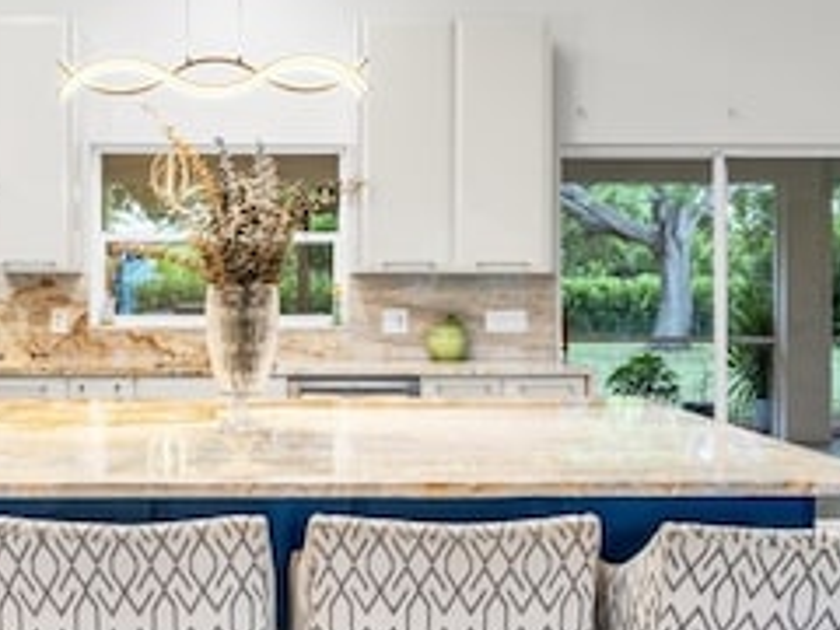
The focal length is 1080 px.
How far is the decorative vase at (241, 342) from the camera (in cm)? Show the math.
Endpoints: (241, 285), (241, 402)
Actual size: about 28.1 cm
Size in pixels = 402 - 285 = 117 px
Depth = focal length * actual size / size in pixels = 1080 * 28.1 / 117 = 259.4 cm
